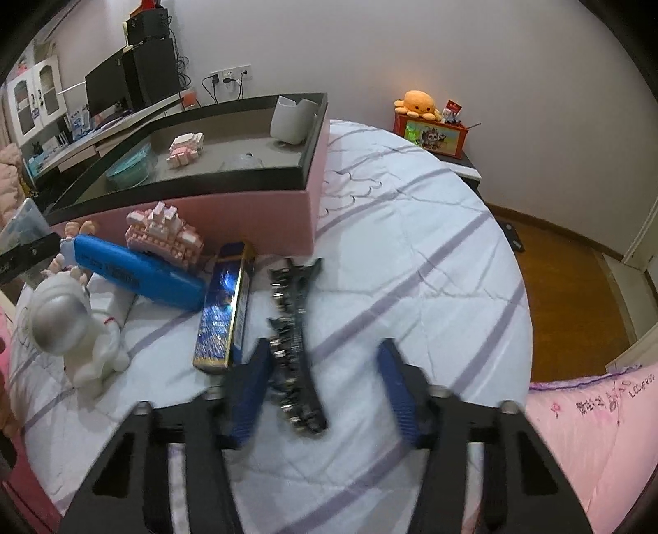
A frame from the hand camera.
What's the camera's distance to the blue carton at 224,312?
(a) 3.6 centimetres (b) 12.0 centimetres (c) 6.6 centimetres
b
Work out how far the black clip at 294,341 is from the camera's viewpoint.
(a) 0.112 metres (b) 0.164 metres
a
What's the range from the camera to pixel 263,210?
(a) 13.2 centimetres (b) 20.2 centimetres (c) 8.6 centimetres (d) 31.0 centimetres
a
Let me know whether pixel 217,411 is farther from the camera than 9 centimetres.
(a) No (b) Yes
a
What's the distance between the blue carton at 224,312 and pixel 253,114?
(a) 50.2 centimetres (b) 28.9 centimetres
b
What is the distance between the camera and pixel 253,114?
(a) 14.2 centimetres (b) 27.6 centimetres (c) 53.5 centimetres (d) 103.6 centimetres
b
